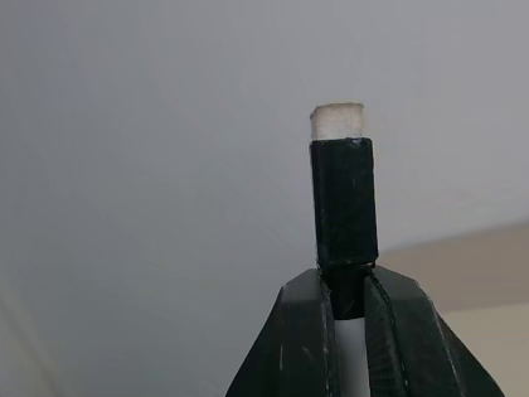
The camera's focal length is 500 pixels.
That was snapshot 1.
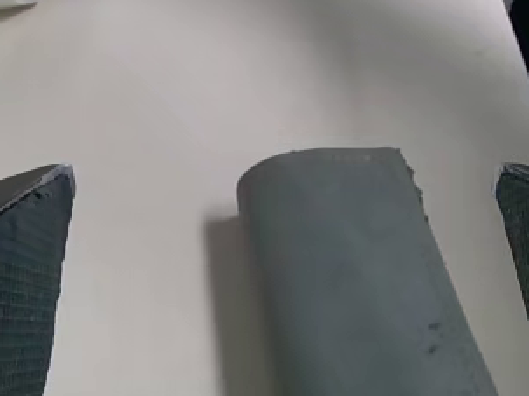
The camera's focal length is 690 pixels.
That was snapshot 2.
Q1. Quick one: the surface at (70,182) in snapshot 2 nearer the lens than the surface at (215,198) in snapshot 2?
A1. Yes.

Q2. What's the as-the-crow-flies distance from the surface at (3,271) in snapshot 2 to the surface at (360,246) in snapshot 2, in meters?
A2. Approximately 0.143 meters.

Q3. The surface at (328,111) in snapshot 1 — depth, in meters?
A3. Approximately 0.096 meters.

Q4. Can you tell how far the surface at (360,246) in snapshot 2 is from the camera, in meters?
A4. Approximately 0.207 meters.

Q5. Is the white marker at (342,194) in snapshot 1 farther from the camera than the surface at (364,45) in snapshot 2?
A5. No.

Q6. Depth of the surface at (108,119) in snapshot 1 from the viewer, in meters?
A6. Approximately 0.830 meters.

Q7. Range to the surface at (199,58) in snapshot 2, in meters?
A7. Approximately 0.300 meters.

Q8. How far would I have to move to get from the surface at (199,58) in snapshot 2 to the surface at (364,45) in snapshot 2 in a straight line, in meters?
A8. Approximately 0.075 meters.

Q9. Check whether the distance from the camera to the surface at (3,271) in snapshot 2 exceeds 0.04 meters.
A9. Yes.

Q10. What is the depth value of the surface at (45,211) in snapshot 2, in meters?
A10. Approximately 0.091 meters.

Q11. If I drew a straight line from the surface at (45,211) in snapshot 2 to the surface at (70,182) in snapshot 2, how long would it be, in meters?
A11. Approximately 0.013 meters.

